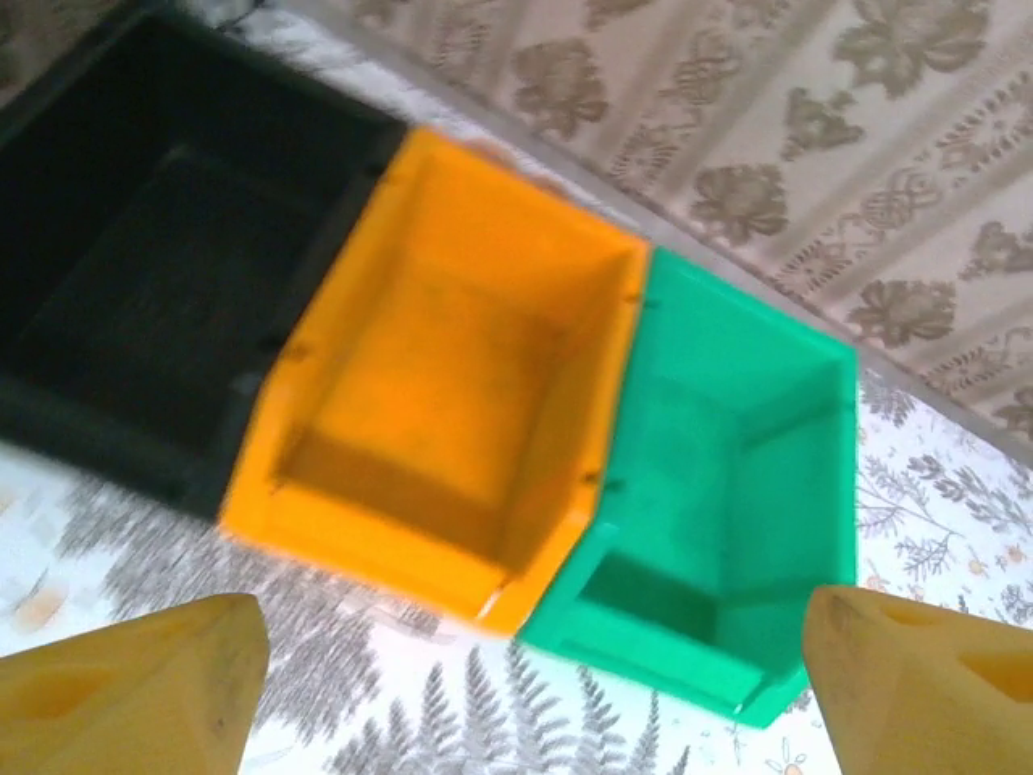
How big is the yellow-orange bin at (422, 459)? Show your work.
Physical size ≈ 18.2 cm
Edge pixels: (364, 577), (555, 196)
Apparent size = √((555 - 364)² + (577 - 196)²) = 426 px
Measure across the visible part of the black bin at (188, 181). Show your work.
Physical size ≈ 17.7 cm
Edge pixels: (40, 451), (240, 46)
Apparent size = √((240 - 40)² + (451 - 46)²) = 452 px
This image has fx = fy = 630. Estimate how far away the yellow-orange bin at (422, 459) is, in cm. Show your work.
Depth = focal length × physical size / apparent size = 630 × 18.2 / 426 = 26.9 cm
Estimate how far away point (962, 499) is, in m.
0.415
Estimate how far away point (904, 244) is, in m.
0.395
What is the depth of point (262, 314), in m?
0.296
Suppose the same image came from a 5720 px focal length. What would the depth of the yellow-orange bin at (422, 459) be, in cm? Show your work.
Depth = focal length × physical size / apparent size = 5720 × 18.2 / 426 = 244.4 cm
